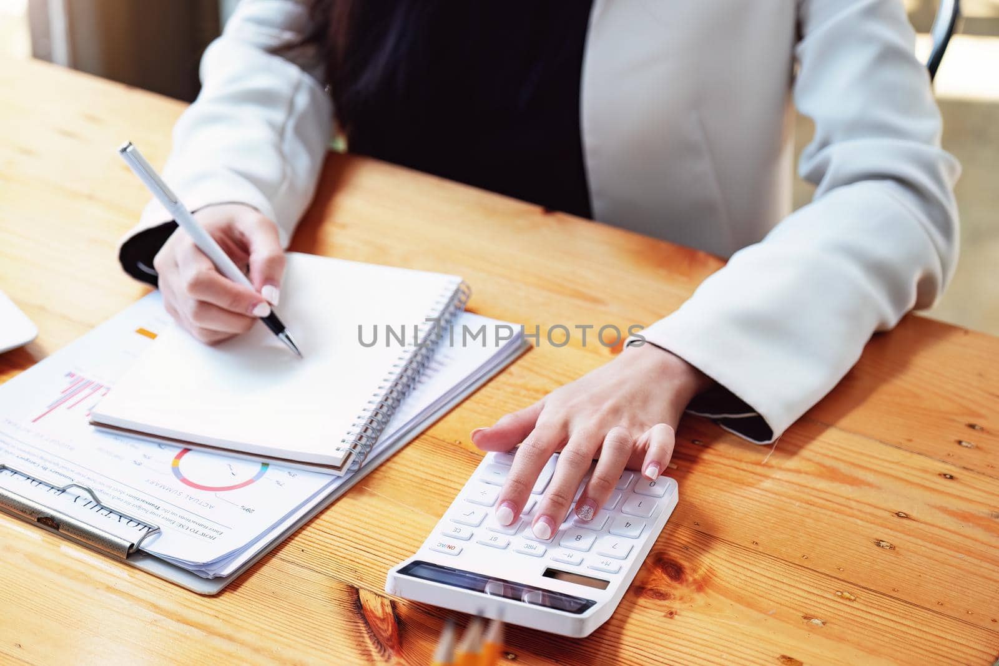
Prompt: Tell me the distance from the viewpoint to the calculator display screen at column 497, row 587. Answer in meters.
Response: approx. 0.60 m

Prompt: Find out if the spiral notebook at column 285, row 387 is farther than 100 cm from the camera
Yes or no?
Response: no

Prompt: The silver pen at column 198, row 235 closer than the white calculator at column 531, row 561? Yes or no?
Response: no

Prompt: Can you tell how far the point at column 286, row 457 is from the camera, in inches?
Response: approx. 27 in

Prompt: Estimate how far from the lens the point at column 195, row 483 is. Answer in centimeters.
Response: approx. 67 cm

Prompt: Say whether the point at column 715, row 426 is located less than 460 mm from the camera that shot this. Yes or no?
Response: no

